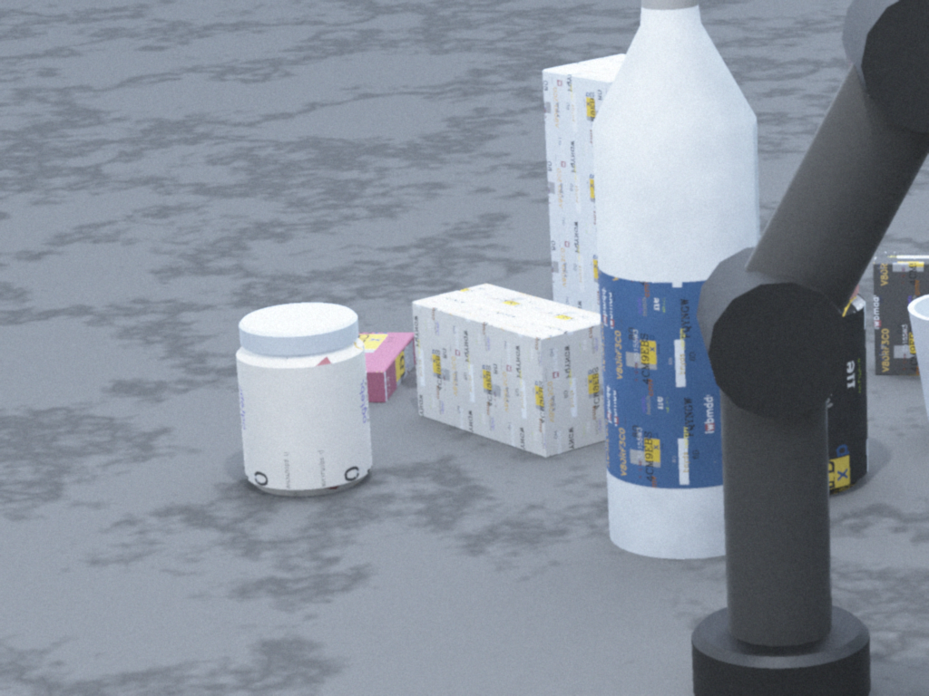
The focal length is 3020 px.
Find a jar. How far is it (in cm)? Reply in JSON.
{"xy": [303, 400], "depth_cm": 175.4}
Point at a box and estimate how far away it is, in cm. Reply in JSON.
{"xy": [511, 368], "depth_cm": 183.1}
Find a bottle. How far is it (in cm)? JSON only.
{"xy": [657, 273], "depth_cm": 159.6}
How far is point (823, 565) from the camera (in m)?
1.411
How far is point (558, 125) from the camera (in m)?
2.024
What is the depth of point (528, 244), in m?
2.350
